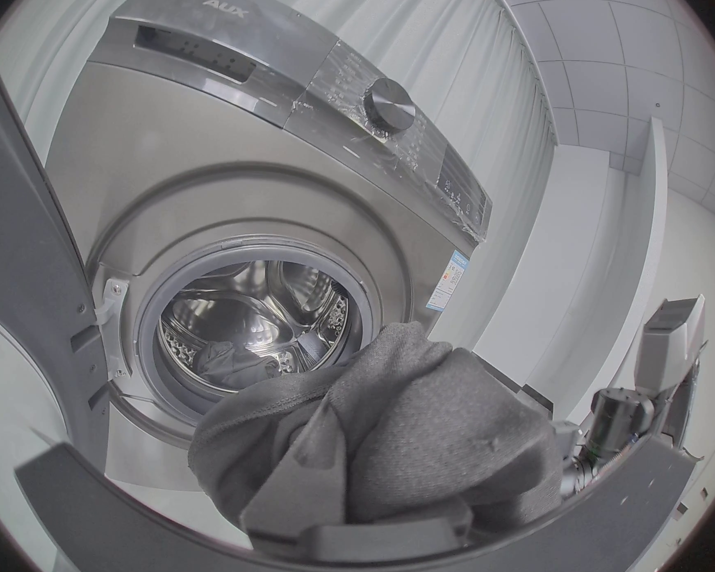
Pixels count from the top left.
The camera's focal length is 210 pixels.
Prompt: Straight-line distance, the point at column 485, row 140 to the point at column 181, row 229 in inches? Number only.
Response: 60.5

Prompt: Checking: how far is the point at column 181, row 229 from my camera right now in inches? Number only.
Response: 6.0

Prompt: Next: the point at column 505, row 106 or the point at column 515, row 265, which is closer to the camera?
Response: point at column 505, row 106

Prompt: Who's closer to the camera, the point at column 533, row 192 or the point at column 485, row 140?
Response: point at column 485, row 140

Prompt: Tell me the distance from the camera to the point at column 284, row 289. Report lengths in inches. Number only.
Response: 21.1

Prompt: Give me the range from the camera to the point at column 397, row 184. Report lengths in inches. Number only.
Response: 8.9

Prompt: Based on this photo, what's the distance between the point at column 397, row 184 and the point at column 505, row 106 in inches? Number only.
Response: 66.8

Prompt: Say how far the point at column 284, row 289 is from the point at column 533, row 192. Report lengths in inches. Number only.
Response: 98.2

